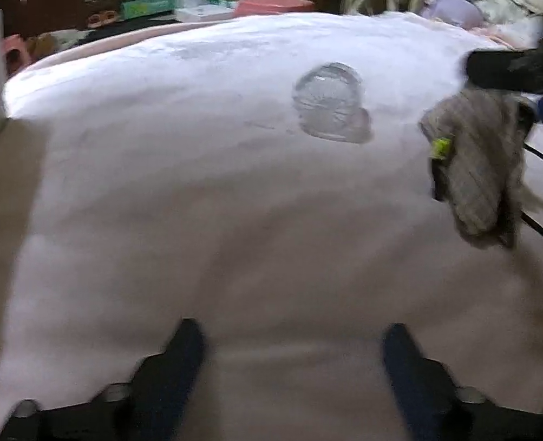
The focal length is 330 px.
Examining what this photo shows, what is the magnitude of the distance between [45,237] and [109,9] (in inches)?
84.97

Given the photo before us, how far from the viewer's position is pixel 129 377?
98 mm

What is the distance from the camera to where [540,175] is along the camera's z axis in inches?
7.99

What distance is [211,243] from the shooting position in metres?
0.137

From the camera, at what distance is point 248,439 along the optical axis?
8.8cm

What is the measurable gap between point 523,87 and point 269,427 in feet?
0.522

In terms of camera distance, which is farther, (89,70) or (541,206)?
(89,70)

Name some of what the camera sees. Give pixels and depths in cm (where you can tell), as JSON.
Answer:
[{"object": "soft white bedspread", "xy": [189, 198], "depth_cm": 15.3}, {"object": "ribbed clear plastic jar", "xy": [331, 104]}]

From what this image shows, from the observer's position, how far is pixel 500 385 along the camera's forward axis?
3.86 inches

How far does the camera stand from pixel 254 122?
0.660 feet

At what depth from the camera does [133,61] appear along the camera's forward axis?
0.876 feet

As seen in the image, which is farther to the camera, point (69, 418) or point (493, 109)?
point (493, 109)

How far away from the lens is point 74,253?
0.128 m

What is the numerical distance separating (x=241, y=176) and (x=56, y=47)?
182.8 cm

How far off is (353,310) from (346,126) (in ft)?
0.428

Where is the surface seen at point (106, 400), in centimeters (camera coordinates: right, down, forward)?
(-4.4, 4.5, 6.9)

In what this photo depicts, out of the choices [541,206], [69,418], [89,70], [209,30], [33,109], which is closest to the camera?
[69,418]

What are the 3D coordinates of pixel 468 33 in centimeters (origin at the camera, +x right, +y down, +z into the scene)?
(42.1, -42.1, 55.6)
